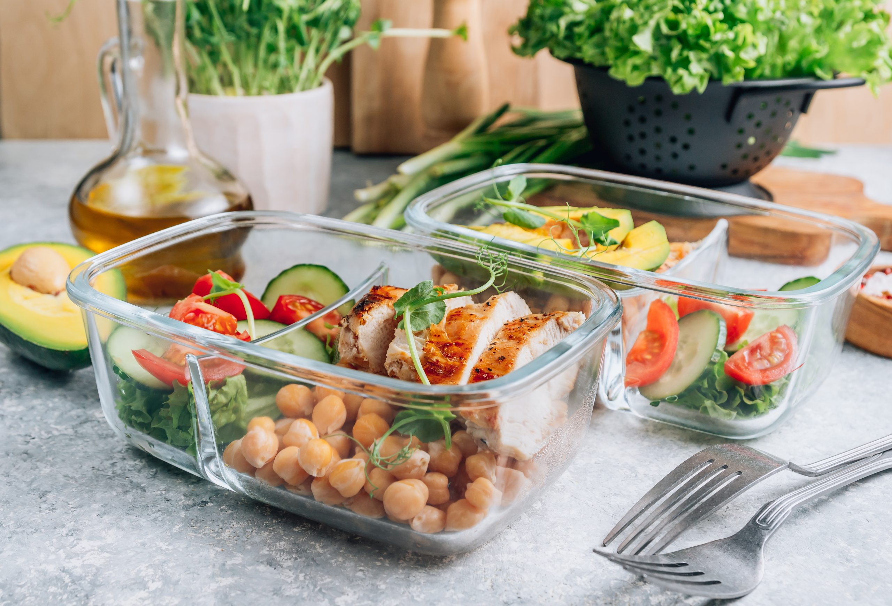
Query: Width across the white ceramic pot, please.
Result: The white ceramic pot: about 10.0 cm.
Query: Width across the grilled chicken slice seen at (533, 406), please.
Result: The grilled chicken slice seen at (533, 406): about 3.5 cm.
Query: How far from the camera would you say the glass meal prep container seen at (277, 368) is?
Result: Around 43.2 cm.
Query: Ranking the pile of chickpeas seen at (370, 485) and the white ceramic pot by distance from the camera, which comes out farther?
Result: The farther one is the white ceramic pot.
